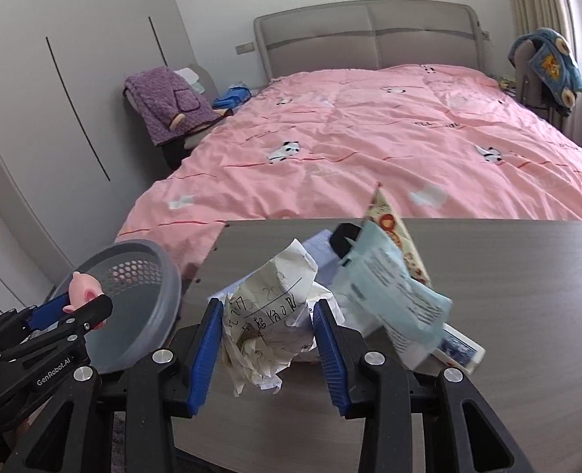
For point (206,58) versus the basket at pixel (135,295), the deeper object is point (206,58).
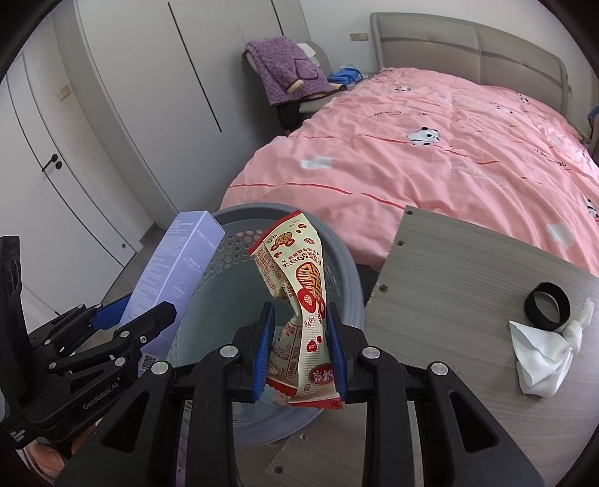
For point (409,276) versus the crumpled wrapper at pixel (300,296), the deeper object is point (409,276).
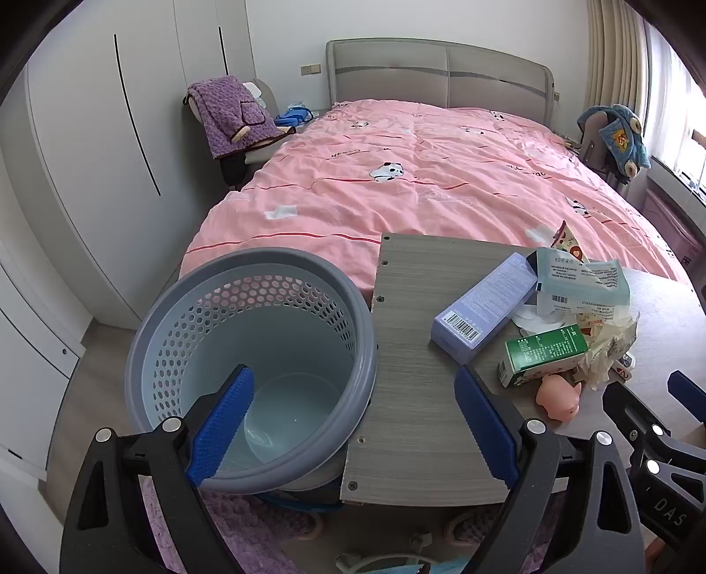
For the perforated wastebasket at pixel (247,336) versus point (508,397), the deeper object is the perforated wastebasket at pixel (247,336).
